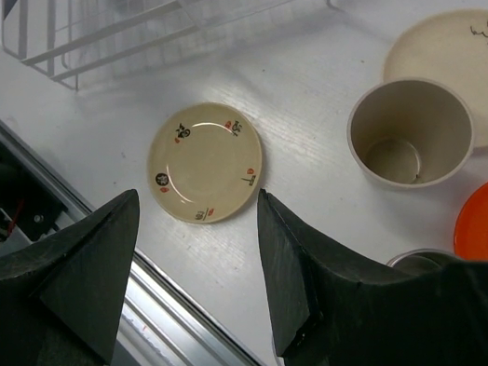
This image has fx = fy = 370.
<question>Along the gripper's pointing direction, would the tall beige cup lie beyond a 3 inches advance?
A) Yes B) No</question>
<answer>A</answer>
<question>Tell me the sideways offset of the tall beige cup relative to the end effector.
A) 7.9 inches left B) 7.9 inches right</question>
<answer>B</answer>
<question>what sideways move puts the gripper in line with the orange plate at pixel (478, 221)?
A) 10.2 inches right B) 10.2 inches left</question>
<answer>A</answer>
